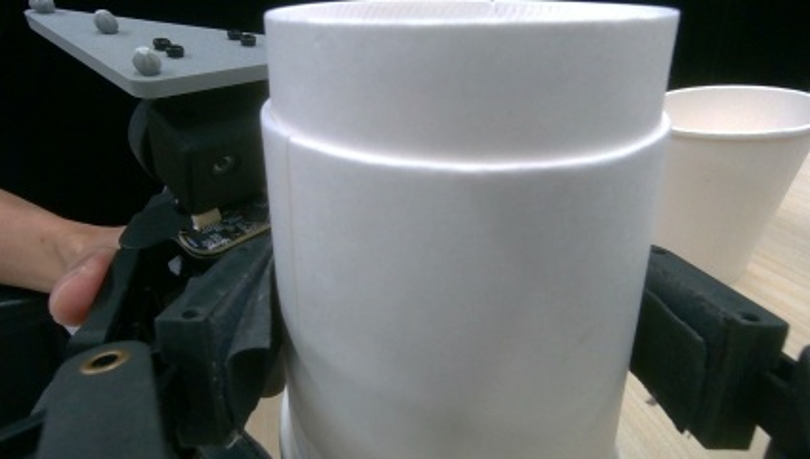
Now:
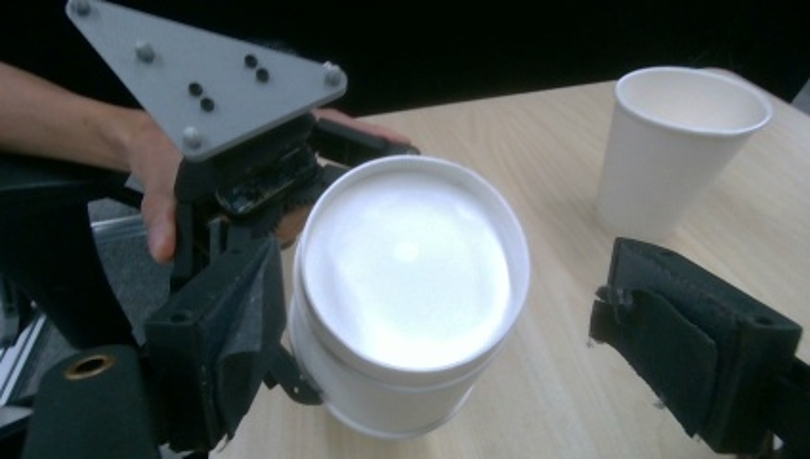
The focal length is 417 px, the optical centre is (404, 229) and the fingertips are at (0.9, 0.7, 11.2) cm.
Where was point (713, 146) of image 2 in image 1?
[779, 148]
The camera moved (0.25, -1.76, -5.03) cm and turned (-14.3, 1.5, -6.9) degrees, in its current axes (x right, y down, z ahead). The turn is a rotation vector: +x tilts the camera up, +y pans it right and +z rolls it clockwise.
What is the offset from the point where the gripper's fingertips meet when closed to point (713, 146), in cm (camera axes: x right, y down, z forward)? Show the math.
Match in image 1: (779, 148)
Lens distortion: small
Without the rotation = (779, 148) rotated by (14.3, -1.5, 6.9) degrees = (798, 85)
Shift in x = 798 - 713 = 85 px
Pixels from centre = 798 - 404 = 394 px
Depth = (focal length × move right - pixels from centre × move ahead) / shift = (417 × 0.25 - 394 × (-5.03)) / 85 = (104.25 - (-1981.82)) / 85 = 2086.07 / 85 = 24.5 cm
Right of the camera ≈ 18.4 cm
Down from the camera ≈ -4.9 cm
From the fingertips = (right, down, depth) - fingertips = (18.4, -4.9, 24.5) - (0.9, 0.7, 11.2) = (17.5, -5.6, 13.3) cm
If I closed now, would that point be between the fingertips? no
